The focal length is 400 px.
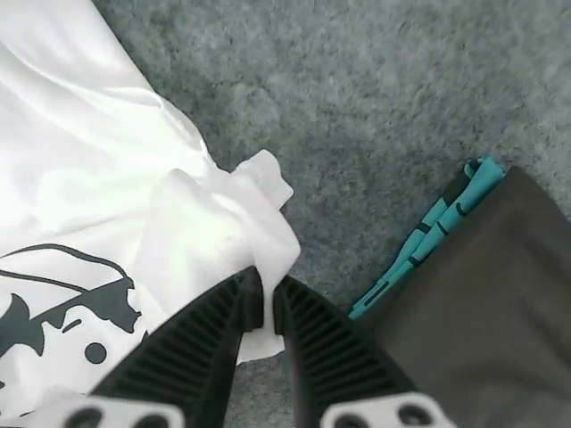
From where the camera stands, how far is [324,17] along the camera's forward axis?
0.640 feet

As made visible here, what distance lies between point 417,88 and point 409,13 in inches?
1.43

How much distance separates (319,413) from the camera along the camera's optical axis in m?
0.077

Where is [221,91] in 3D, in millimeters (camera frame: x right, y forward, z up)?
(-35, 194, 59)

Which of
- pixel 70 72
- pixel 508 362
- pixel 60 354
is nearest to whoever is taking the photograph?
pixel 70 72

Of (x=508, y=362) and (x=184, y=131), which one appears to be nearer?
(x=184, y=131)

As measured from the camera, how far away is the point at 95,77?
6.41 inches

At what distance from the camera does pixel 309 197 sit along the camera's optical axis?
0.705ft

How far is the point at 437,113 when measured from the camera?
0.217m

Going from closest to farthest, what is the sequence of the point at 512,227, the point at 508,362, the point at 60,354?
the point at 60,354
the point at 512,227
the point at 508,362

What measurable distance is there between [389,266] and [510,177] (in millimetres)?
79

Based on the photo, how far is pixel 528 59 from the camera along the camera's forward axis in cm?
22.0

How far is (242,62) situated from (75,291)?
129 millimetres

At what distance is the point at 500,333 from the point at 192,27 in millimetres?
226

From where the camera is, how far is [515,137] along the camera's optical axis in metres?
0.230

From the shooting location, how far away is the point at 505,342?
22.8 centimetres

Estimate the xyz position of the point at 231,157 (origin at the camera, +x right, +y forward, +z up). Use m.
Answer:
(-0.032, 0.202, 0.029)

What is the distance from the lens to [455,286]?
0.688 ft

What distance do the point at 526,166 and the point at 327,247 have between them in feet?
0.415

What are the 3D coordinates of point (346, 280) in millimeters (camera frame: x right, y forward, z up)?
(30, 231, -38)

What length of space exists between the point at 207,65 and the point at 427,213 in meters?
0.141

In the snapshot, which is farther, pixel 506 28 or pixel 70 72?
pixel 506 28

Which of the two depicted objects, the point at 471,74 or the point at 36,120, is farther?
the point at 471,74
